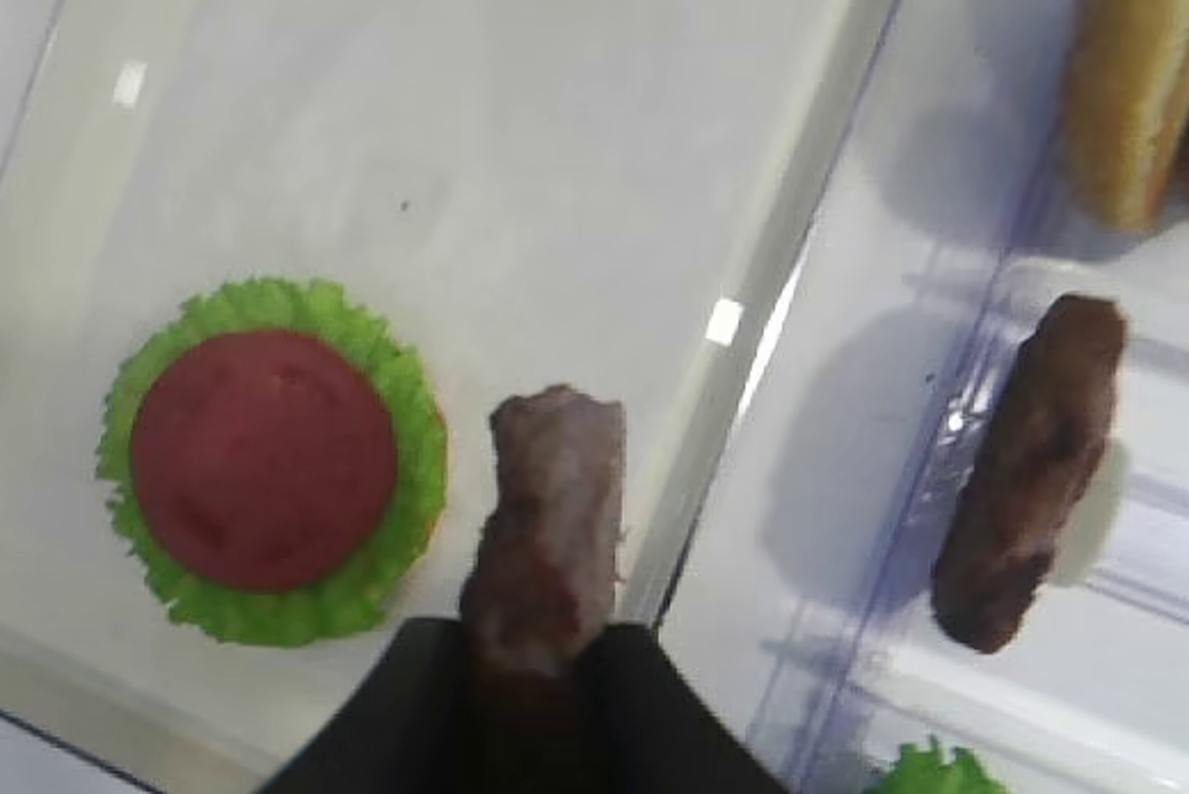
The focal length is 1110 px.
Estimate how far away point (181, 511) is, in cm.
34.3
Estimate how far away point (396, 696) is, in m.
0.097
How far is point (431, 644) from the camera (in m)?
0.110
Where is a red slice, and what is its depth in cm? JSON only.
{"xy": [264, 449], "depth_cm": 33.7}
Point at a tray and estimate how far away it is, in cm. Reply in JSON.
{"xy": [543, 152], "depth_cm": 35.5}
